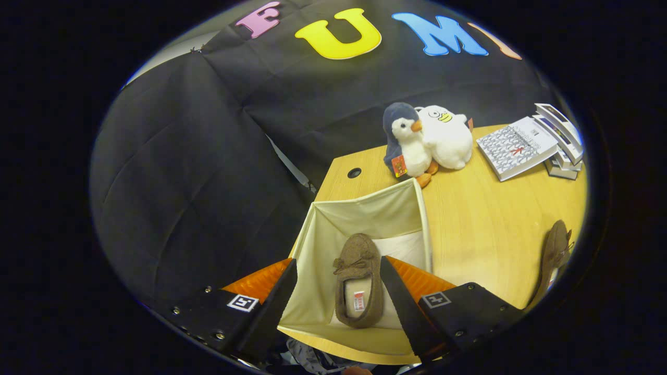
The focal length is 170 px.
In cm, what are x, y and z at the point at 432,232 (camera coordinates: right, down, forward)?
(20.4, 9.5, 32.0)

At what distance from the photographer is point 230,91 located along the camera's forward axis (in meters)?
0.592

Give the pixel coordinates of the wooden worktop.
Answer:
[484,224]

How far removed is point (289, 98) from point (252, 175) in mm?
437

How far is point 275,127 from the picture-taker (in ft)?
2.518

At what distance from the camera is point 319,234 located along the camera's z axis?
0.295 m

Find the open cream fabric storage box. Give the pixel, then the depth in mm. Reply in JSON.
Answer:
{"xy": [365, 213], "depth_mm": 296}

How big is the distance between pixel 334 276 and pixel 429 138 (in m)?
0.403

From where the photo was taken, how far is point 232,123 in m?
0.626

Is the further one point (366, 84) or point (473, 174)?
point (366, 84)

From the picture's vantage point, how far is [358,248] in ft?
1.045

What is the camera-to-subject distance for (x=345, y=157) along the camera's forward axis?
0.783m

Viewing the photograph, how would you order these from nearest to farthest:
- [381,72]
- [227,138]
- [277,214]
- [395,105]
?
[395,105]
[381,72]
[227,138]
[277,214]

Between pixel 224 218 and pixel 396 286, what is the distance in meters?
0.698

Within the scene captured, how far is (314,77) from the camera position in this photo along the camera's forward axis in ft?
1.787

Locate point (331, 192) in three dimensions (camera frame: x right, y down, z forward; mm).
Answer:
(-24, -8, 650)

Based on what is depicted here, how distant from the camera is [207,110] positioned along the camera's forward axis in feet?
1.676

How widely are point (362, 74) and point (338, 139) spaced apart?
14.44 inches

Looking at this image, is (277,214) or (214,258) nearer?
(214,258)
